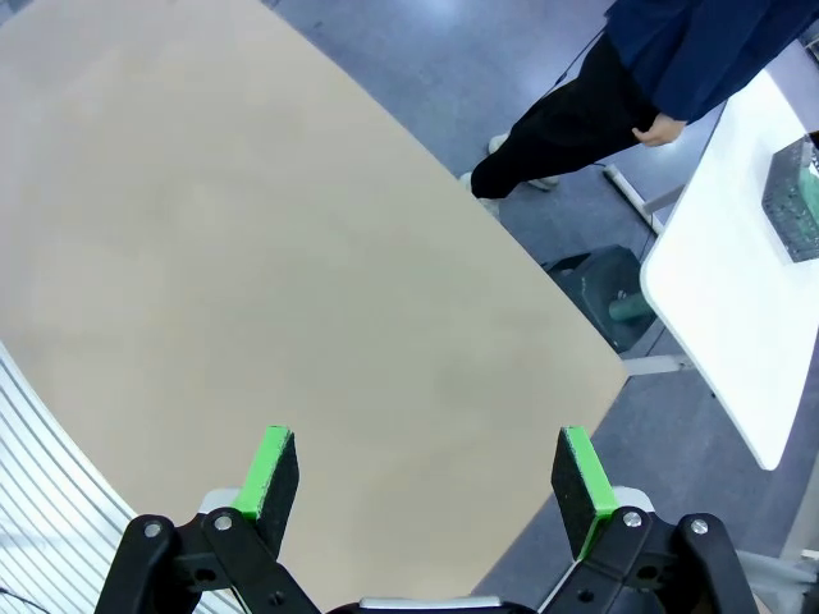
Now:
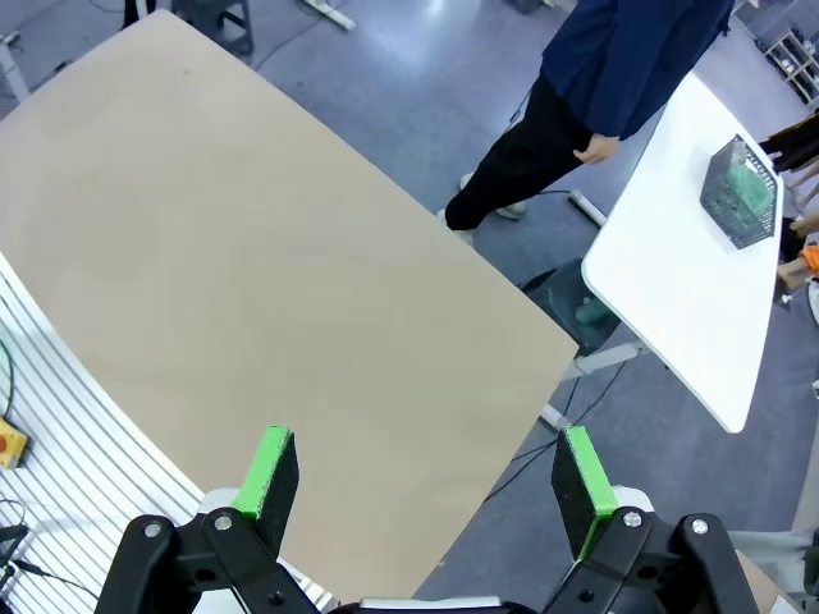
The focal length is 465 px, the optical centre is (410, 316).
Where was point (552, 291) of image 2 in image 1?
[586, 280]
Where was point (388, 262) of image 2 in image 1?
[410, 257]
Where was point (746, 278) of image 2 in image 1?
[799, 296]
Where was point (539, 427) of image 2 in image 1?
hidden
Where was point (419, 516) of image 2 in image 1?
[425, 576]
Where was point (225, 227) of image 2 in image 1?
[201, 198]
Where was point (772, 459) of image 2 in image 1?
[777, 470]
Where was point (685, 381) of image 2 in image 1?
[731, 414]
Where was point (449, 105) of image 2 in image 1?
[482, 59]
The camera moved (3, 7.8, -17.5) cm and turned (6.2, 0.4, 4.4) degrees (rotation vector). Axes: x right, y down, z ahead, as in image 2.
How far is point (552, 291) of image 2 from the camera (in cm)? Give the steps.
In image 1: (586, 280)
Lens distortion: too large to triangulate
Depth ≈ 139.7 cm
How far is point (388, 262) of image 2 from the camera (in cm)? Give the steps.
In image 1: (410, 257)
Lens distortion: small
Without the rotation = (410, 257) rotated by (-6.2, -0.4, -4.4) degrees = (404, 308)
Parallax in y = 308 − 262 = 46 px
Pixels from centre = 308 − 316 = -8 px
Depth = (focal length × move down − pixels from centre × move ahead) / parallax = (465 × 7.8 − (-8) × (-17.5)) / 46 = (3627 − 140) / 46 = 3487 / 46 = 75.8 cm
